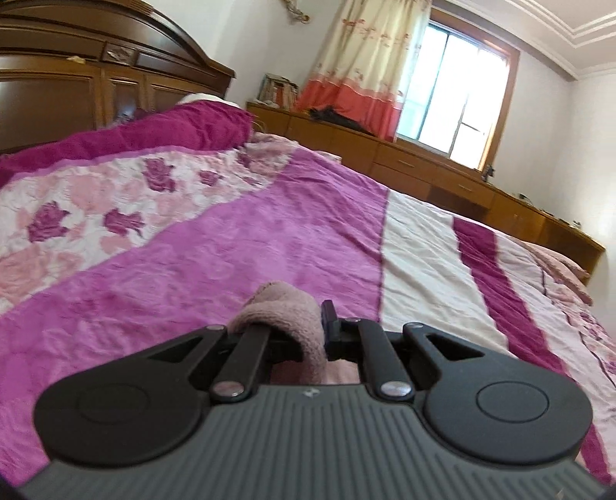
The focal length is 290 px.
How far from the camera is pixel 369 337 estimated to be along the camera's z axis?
0.09 meters

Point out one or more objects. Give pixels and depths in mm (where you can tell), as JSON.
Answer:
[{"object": "low wooden cabinet", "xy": [443, 169], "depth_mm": 2177}, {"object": "sweater", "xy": [287, 308]}, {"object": "dark wooden headboard", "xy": [96, 69], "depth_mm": 663}]

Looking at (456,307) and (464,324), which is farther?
(456,307)

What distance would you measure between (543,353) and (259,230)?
694mm

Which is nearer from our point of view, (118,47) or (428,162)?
(118,47)

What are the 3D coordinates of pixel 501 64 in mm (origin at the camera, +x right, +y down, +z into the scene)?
(2034, -1850, 2150)

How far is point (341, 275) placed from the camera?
0.54m

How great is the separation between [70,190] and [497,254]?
124.4cm

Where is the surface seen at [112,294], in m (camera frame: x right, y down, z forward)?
(-0.251, 0.073, 0.291)

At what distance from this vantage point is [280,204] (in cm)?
81.5

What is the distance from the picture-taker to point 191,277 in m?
0.39

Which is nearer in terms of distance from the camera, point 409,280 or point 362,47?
point 409,280

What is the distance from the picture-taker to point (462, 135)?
2.54 m

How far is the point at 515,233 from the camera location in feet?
6.79

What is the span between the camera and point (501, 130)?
2.31m

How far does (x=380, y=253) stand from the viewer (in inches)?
26.23

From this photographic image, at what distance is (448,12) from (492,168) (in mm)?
1740

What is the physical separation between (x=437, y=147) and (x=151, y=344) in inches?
115.99
